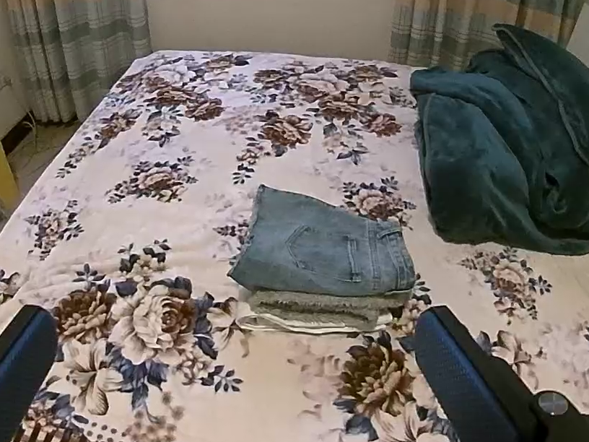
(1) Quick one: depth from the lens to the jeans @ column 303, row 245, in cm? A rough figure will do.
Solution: Around 79 cm.
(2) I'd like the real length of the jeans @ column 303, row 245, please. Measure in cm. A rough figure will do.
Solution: Around 31 cm, longest side.
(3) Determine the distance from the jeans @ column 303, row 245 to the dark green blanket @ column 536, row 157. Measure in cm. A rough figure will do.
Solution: It comes to 68 cm.
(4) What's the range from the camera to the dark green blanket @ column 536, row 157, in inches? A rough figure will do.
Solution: 37 in, roughly.
